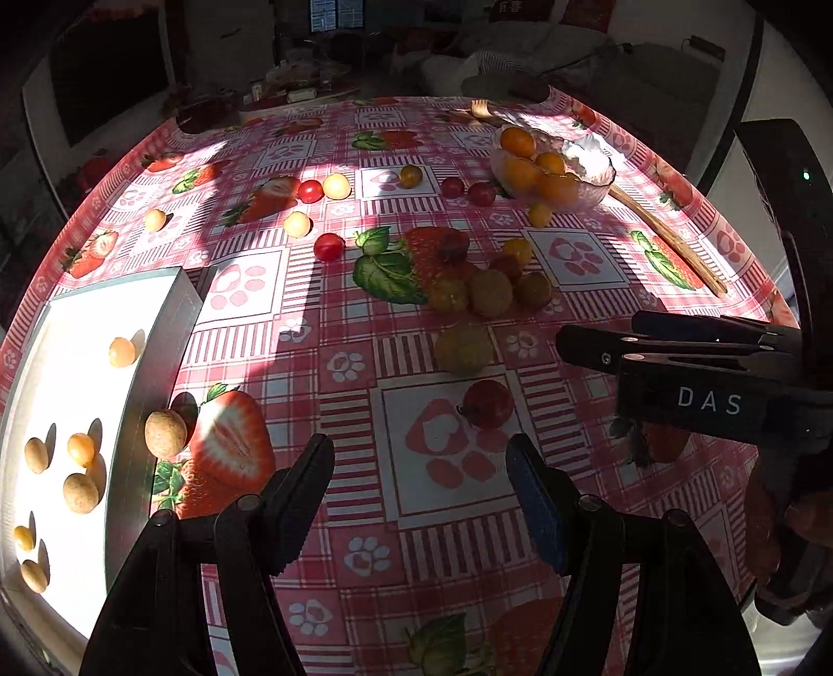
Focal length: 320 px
Input: If the arm is centered on the tan fruit at pixel (165, 433) and needs to be centered on the red tomato at pixel (488, 404), does it move left or right in the camera view?
Output: right
Input: From which side of the photo should a sideways-moving cover start so that the yellow-green fruit at pixel (464, 350) stays visible longer than the tan fruit at pixel (165, 433), left or right?
Output: left
